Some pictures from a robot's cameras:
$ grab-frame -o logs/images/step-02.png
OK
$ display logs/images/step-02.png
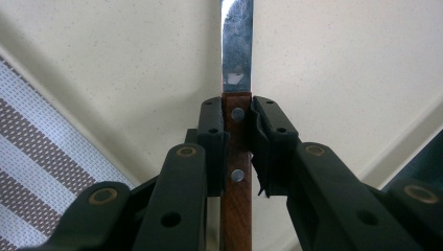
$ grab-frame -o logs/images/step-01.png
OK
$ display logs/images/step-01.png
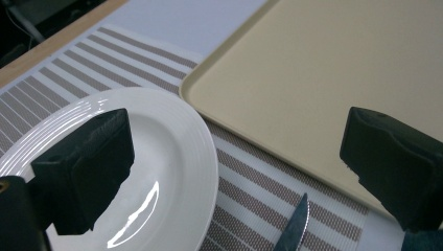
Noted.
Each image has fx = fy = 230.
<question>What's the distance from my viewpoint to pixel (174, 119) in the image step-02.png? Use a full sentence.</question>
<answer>The camera is separated from pixel (174, 119) in the image step-02.png by 11.5 centimeters.</answer>
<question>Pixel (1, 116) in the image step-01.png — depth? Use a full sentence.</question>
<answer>In camera coordinates, pixel (1, 116) in the image step-01.png has a depth of 29.3 centimeters.</answer>
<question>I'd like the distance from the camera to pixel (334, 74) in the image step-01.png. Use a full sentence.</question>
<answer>Looking through the camera, pixel (334, 74) in the image step-01.png is about 26.1 centimeters away.</answer>
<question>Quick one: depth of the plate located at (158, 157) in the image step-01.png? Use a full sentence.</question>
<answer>The camera sees the plate located at (158, 157) in the image step-01.png at a depth of 22.3 centimeters.</answer>
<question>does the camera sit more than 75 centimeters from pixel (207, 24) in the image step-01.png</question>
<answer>Nope.</answer>
